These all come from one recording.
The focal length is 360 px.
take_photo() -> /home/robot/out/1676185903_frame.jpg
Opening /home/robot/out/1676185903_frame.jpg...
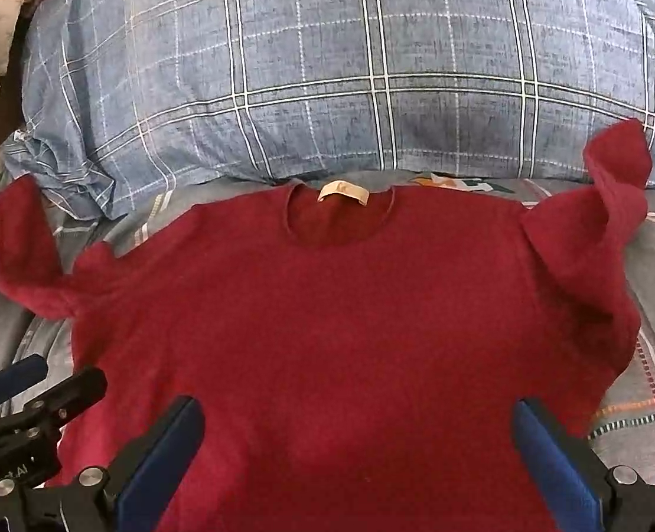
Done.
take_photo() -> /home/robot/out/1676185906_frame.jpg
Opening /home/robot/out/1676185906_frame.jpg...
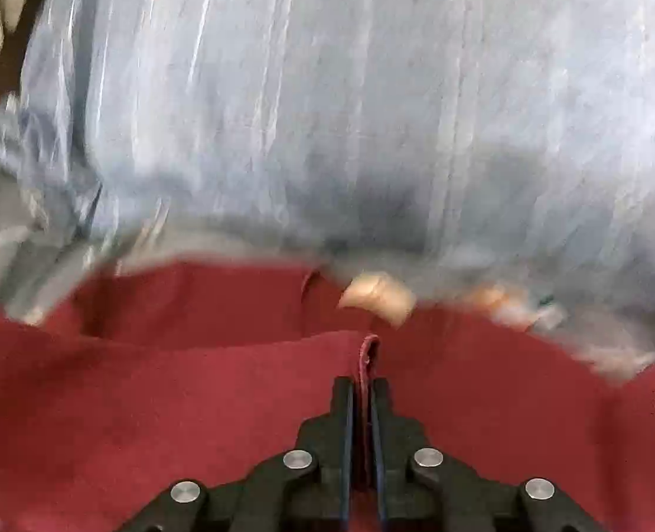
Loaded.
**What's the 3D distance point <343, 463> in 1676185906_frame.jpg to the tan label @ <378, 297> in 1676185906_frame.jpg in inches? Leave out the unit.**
7.0

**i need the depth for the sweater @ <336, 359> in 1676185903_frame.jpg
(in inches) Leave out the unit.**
8.1

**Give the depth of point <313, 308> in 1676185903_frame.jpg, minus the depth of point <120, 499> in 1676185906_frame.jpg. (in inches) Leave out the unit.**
4.3

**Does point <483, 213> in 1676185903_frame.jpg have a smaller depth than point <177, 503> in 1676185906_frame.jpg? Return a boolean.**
false

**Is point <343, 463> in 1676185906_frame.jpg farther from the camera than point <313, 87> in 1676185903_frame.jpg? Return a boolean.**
false

